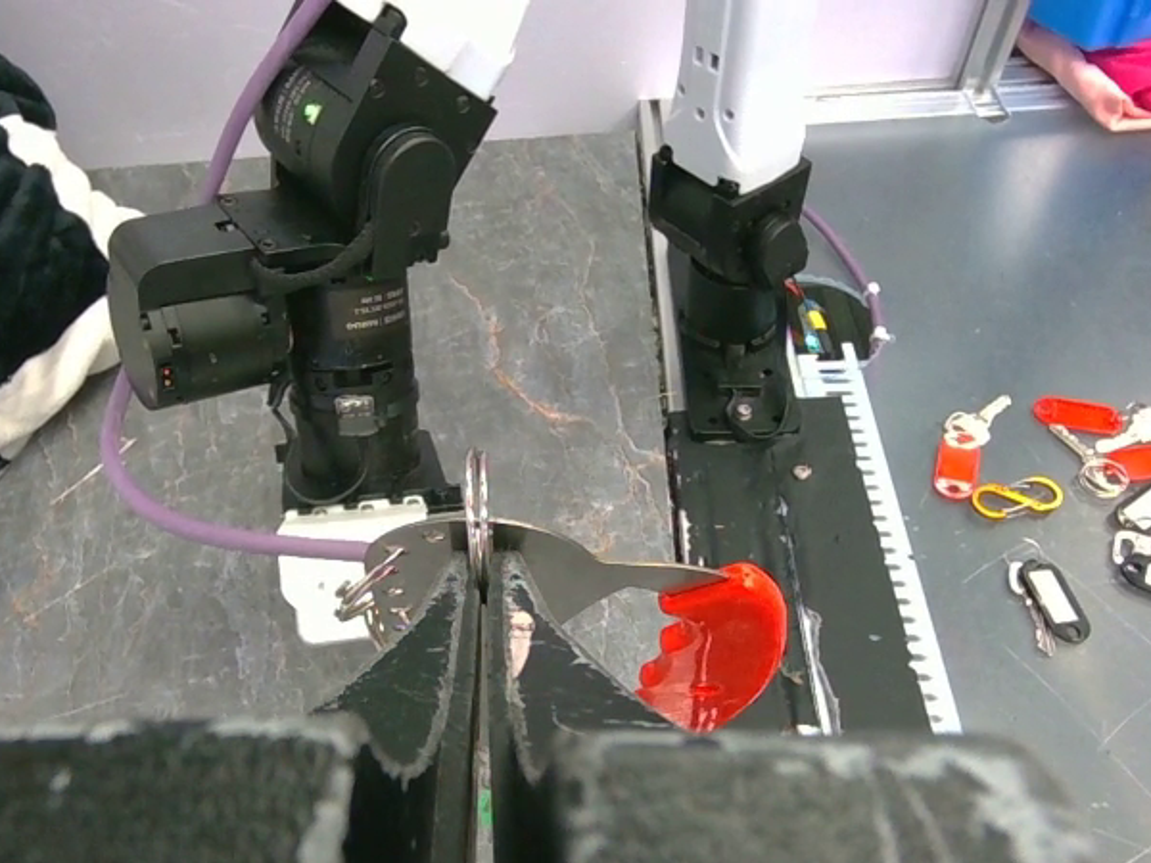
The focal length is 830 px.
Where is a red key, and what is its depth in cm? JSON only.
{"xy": [710, 672], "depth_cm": 17.7}
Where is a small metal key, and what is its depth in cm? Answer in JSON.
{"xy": [969, 422], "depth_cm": 51.1}
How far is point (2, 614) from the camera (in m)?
0.51
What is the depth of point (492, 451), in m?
0.55
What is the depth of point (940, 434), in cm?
51.4
